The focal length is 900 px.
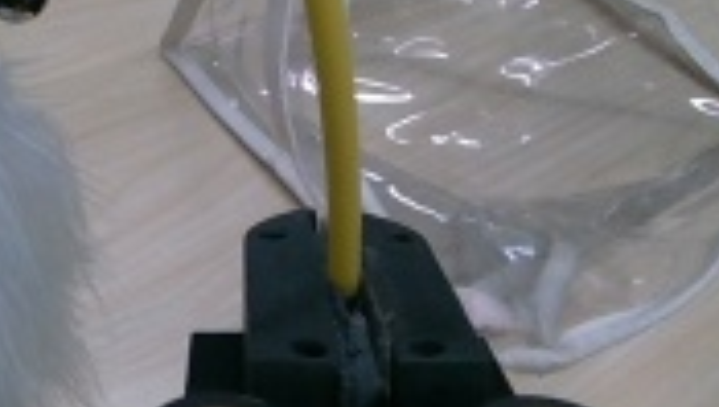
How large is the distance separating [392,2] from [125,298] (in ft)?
0.804

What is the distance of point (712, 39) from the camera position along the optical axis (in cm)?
49.9

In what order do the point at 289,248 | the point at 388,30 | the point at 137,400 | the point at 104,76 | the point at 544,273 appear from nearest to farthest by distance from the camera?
the point at 289,248 → the point at 137,400 → the point at 544,273 → the point at 104,76 → the point at 388,30

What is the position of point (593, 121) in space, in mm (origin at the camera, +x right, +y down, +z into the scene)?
(114, -40, 463)

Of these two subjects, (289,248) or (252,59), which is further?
(252,59)

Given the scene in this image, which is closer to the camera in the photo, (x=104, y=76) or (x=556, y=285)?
(x=556, y=285)

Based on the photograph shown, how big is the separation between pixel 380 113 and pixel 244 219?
3.83 inches

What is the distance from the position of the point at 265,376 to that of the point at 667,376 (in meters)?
0.311

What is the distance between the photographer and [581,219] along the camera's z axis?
0.406 m

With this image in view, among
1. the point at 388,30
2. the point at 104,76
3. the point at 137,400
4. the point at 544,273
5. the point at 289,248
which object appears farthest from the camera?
the point at 388,30

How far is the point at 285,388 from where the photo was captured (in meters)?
0.083

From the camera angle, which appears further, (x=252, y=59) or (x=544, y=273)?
(x=252, y=59)

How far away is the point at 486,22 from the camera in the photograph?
504 mm

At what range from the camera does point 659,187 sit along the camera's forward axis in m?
0.437

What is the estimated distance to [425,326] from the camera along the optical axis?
0.090m

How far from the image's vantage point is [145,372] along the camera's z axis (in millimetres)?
318

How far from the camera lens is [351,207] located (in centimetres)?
9.7

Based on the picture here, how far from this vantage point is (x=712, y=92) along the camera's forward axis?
0.494 m

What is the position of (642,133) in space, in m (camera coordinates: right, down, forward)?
(0.138, -0.034, 0.463)

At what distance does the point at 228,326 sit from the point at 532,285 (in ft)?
0.412

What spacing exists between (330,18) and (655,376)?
311 mm

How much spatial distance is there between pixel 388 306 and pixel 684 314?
322 millimetres

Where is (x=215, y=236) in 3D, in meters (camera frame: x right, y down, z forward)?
(-0.061, 0.014, 0.369)
